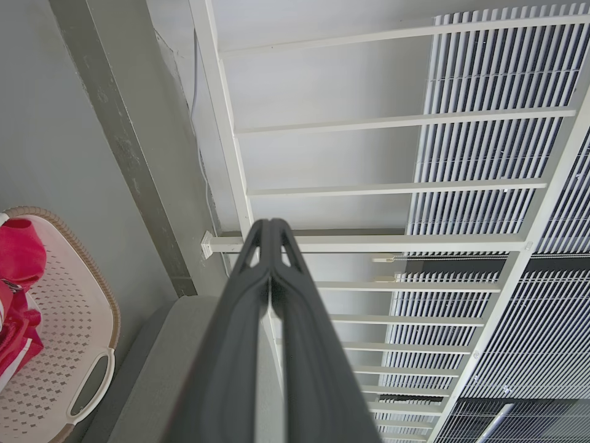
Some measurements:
Could you tell me how far apart the spot at pixel (425, 297) and the spot at pixel (393, 151) really are? Tell me briefly.

Roughly 21.3 in in a straight line.

I'm trying to tell which is farther from the camera, the spot at pixel (393, 151) or the spot at pixel (364, 347). Tell me briefly.

The farther one is the spot at pixel (364, 347).

Please report the distance between the lens and the spot at pixel (37, 192). Tell me briefly.

Depth: 18.1 in.

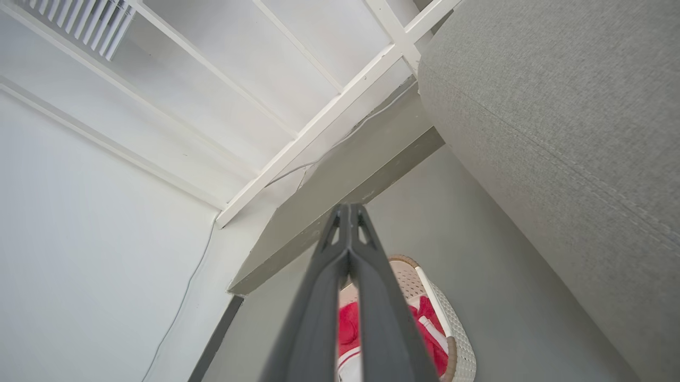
Could you tell me how far apart the spot at pixel (409, 93) and the spot at pixel (98, 313) really are? Tell me briefly.

Roughly 47.6 in in a straight line.

Please report the distance between the lens and the spot at pixel (409, 93). Tell me briefly.

Depth: 34.0 in.

